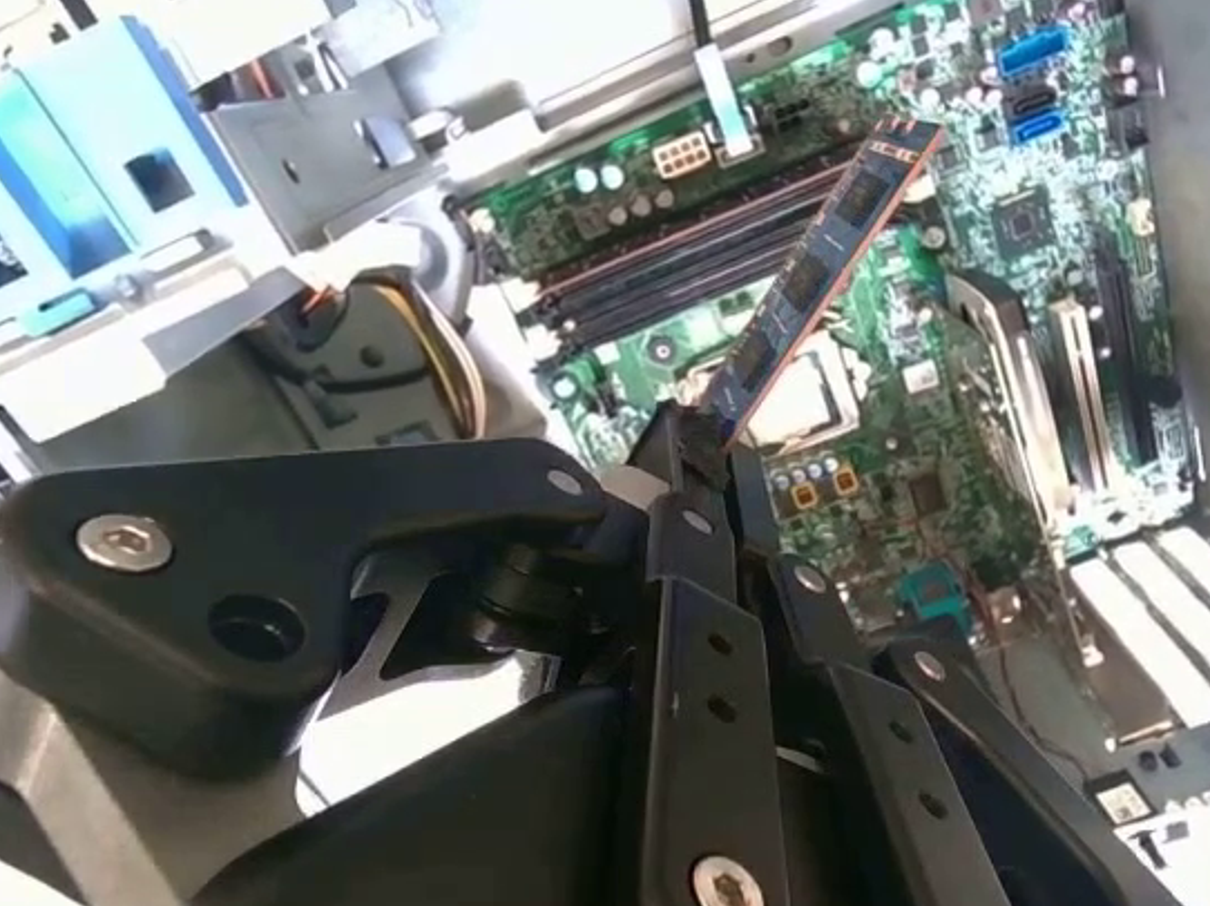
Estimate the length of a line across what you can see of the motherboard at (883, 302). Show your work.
Real size: about 23.5 cm
Endpoints: (777, 70), (1011, 581)
Size in the image = sqrt((1011 - 777)^2 + (581 - 70)^2) = 562 px
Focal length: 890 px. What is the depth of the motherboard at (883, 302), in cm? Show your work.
Depth = focal length * real size / size in the image = 890 * 23.5 / 562 = 37.2 cm
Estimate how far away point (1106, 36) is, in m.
0.307
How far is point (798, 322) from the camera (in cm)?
15.6
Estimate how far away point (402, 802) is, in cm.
6.6
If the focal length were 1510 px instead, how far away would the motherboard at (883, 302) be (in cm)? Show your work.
Depth = focal length * real size / size in the image = 1510 * 23.5 / 562 = 63.1 cm
